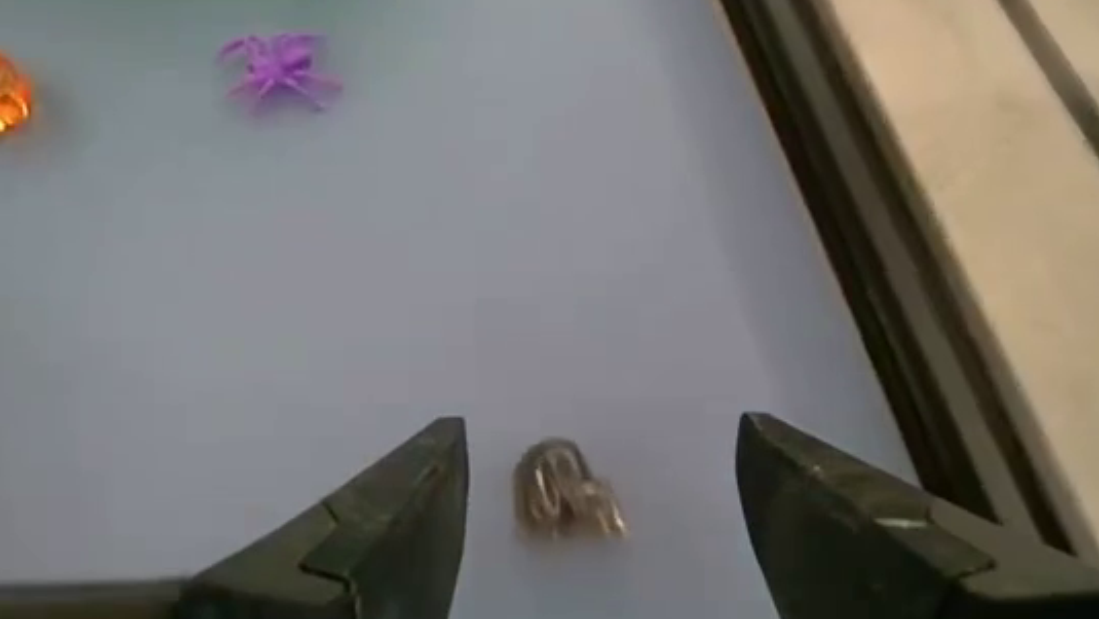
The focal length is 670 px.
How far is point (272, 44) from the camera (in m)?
0.199
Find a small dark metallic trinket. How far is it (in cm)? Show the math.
Pixel: (567, 488)
Edges: (514, 488), (611, 488)
Size in the image = 611 − 514 = 97 px
Real size ≈ 2.2 cm
Depth = focal length × real size / size in the image = 670 × 2.2 / 97 = 15.2 cm
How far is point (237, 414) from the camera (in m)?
0.156
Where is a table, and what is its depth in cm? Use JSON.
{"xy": [397, 243], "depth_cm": 17.7}
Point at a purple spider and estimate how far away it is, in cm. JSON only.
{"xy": [280, 66], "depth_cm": 19.5}
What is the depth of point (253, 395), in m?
0.158
